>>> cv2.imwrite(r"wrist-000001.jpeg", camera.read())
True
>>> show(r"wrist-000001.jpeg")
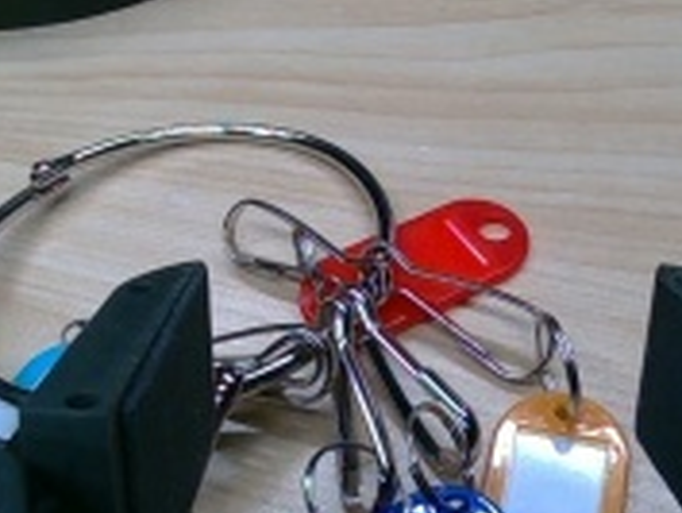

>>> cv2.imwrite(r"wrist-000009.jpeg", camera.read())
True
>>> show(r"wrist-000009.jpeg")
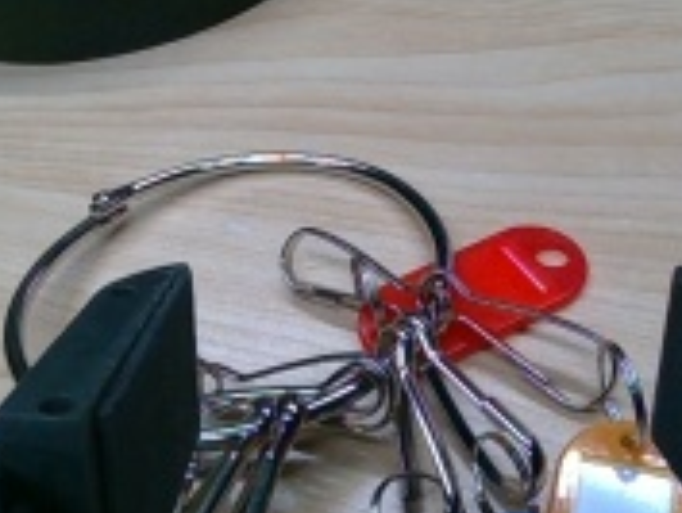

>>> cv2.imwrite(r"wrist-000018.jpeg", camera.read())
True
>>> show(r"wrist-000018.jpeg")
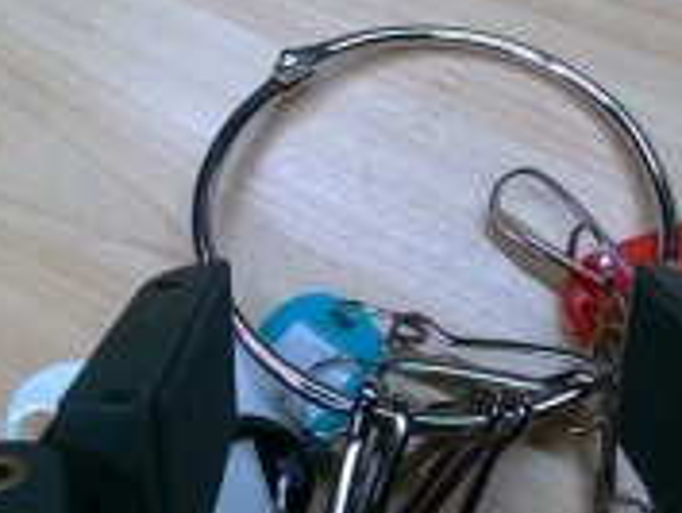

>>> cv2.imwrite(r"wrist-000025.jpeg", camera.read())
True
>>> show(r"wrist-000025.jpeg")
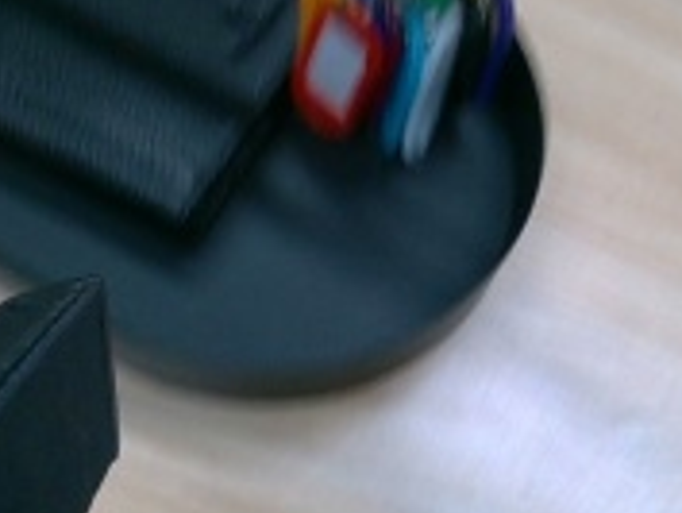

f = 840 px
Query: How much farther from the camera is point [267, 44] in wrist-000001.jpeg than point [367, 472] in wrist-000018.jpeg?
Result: 95 mm
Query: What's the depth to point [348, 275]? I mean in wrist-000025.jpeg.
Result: Around 235 mm
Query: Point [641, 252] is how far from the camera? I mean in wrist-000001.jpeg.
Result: Around 161 mm
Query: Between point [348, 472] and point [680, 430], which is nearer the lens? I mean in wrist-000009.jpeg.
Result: Point [680, 430]
